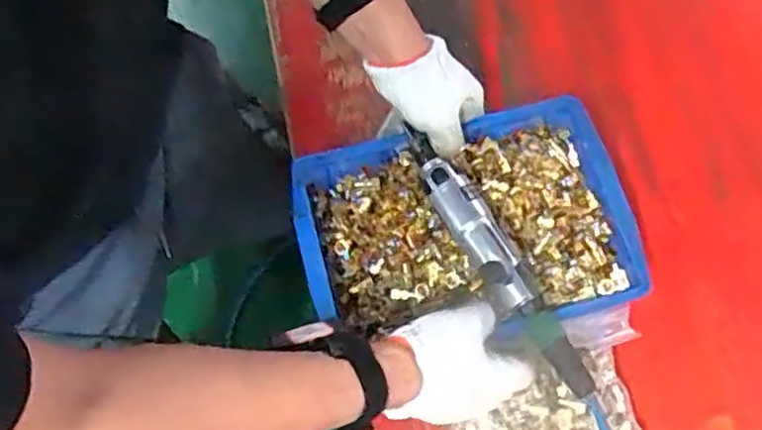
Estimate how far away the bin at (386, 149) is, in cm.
69.0
